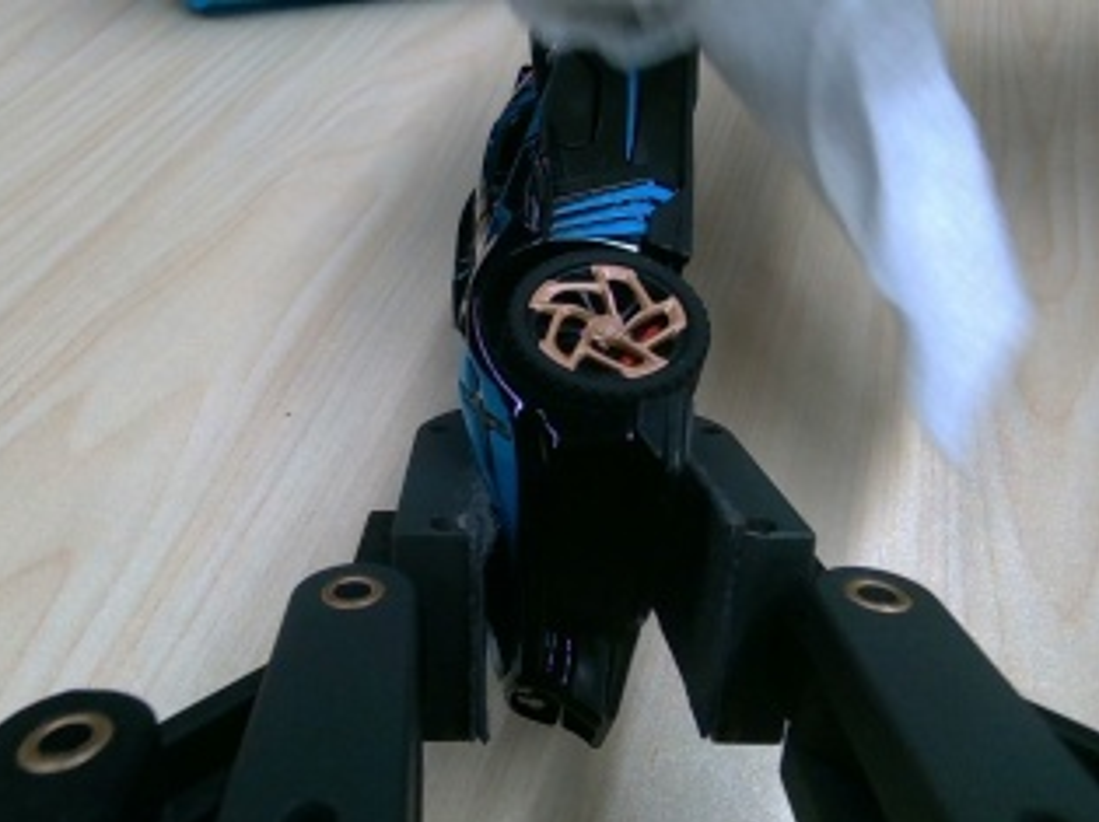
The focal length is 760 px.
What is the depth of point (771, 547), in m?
0.071
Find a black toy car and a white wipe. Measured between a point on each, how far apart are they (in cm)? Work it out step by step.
Black toy car: at (579, 316), depth ~ 7.2 cm
White wipe: at (831, 64), depth ~ 10.4 cm
Difference in the image plane ~ 5.5 cm
Depth difference = 10.4 - 7.2 = 3.2 cm
Straight-line distance = sqrt(difference in the image plane**2 + depth difference**2) = sqrt(5.5**2 + 3.2**2) = 6.4 cm
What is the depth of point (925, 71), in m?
0.105
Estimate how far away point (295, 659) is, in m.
0.061
